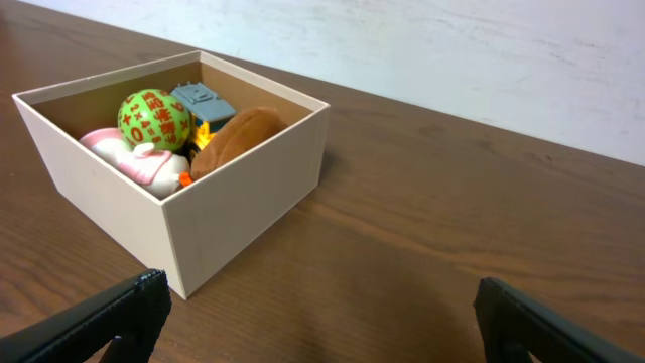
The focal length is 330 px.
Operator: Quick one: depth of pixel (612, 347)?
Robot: Somewhere near 60 mm.
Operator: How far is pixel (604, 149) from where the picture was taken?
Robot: Roughly 526 mm from the viewpoint.
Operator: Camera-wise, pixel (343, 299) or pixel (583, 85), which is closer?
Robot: Pretty sure it's pixel (343, 299).
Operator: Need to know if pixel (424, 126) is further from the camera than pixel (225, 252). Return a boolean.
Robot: True
